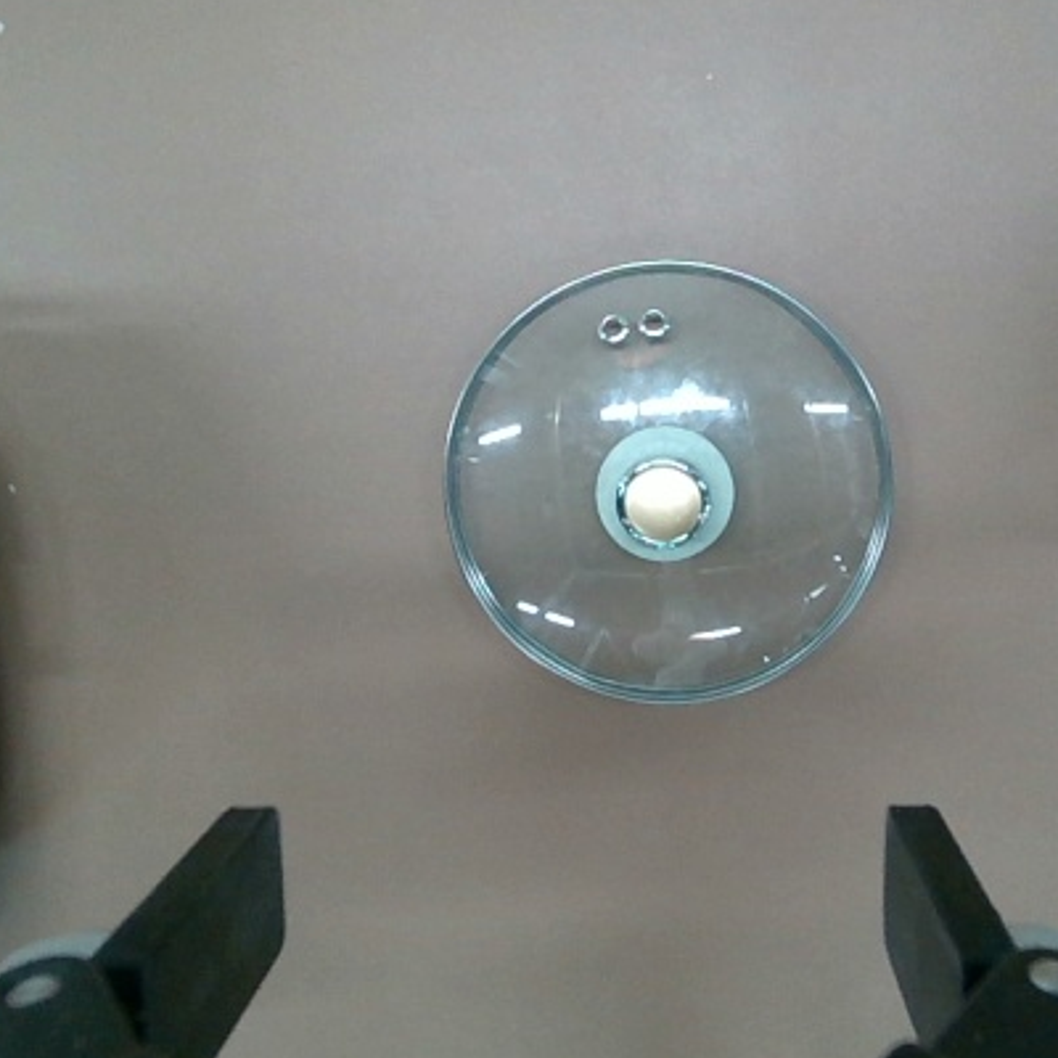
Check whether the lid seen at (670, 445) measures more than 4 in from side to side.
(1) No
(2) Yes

2

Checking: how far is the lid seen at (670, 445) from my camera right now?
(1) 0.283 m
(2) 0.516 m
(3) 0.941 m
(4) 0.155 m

2

